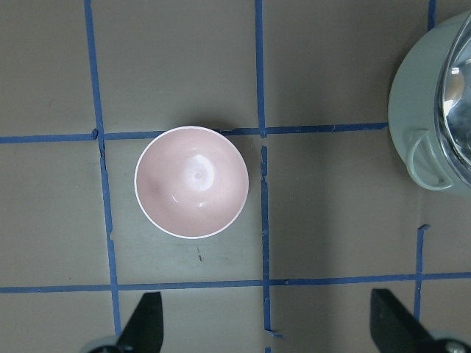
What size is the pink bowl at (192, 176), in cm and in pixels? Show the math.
Real span ≈ 14.9 cm
Edge pixels: (135, 182), (248, 182)
Apparent span = 248 - 135 = 113 px
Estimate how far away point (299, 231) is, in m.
0.522
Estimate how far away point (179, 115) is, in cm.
49.7
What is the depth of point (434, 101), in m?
0.378
